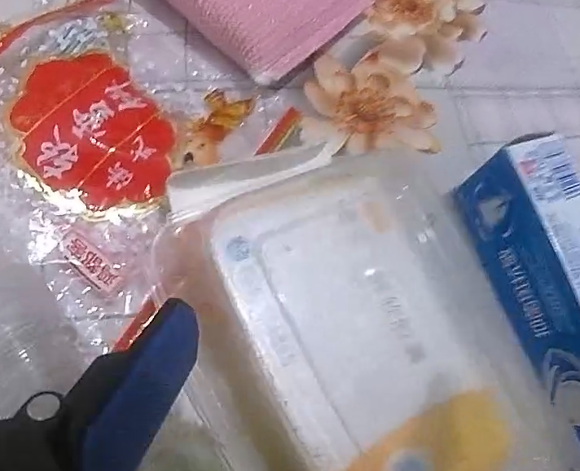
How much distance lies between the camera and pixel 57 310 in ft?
0.57

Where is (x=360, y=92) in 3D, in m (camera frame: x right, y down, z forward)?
(0.033, -0.069, 0.235)

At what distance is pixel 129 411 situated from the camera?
8.8cm

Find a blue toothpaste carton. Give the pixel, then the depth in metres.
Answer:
[569,314], 0.171 metres

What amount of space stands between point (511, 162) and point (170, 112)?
0.14 meters

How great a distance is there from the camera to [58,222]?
179 millimetres

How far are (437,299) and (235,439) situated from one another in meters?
0.09

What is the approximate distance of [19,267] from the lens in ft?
0.58

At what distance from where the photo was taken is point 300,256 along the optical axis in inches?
6.38

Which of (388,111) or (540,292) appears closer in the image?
(540,292)

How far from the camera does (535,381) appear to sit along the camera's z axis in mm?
195

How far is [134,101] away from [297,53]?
7.6 centimetres

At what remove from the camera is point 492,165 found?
19.2 centimetres

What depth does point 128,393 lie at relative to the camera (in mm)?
89

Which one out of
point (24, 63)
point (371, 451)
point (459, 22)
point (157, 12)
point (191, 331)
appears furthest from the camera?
point (459, 22)

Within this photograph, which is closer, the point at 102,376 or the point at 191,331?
the point at 102,376

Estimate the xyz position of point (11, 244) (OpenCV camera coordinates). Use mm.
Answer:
(-112, 7, 178)

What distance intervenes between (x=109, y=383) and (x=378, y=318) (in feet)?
0.32
